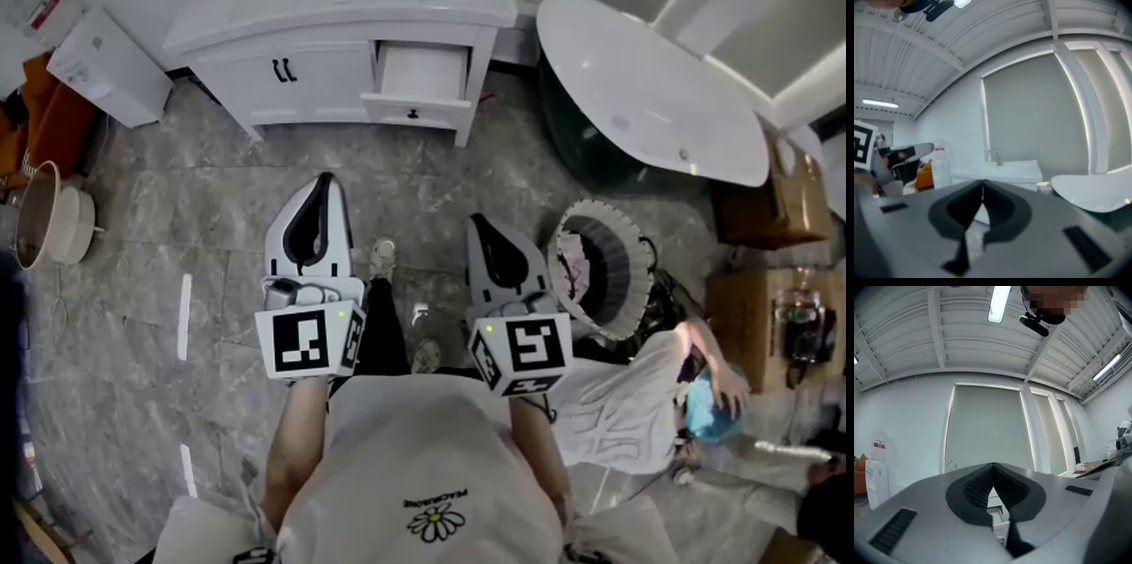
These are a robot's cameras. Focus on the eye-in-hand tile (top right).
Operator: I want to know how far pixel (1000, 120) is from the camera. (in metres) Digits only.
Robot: 1.454
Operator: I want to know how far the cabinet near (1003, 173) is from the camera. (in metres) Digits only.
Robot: 0.785
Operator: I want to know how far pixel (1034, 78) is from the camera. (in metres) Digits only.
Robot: 1.187
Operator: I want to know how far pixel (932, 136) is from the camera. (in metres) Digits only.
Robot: 2.196
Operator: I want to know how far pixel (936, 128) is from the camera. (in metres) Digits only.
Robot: 2.113
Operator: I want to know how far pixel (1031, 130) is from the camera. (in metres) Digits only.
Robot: 1.218
